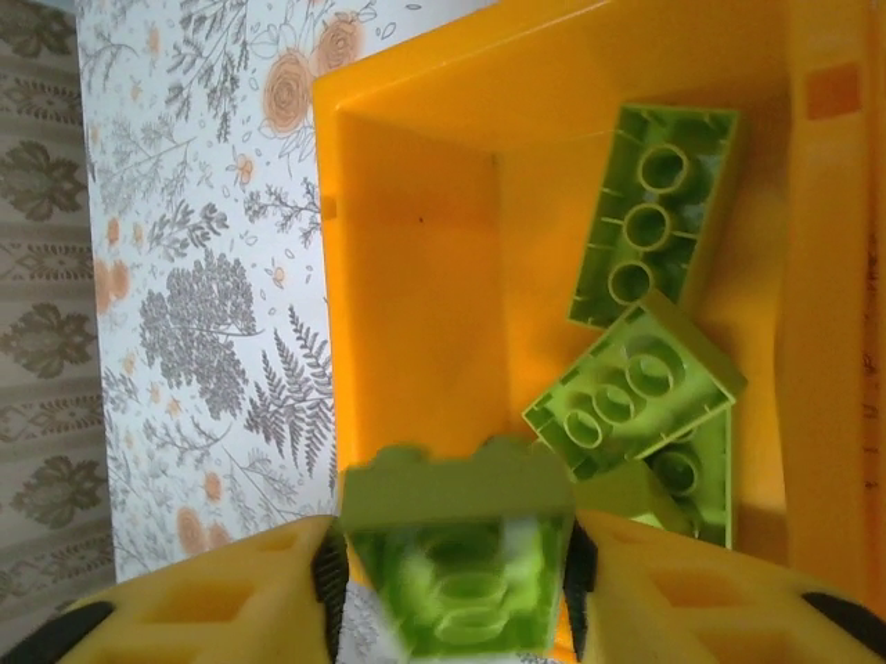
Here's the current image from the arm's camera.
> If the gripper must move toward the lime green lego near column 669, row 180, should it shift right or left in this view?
Right.
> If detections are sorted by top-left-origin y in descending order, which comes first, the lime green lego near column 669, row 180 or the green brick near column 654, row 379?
The green brick.
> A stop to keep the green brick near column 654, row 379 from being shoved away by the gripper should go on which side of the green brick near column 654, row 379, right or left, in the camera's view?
Right.
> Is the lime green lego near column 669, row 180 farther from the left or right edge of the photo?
Left.
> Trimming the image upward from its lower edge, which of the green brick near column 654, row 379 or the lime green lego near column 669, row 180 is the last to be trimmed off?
The lime green lego.
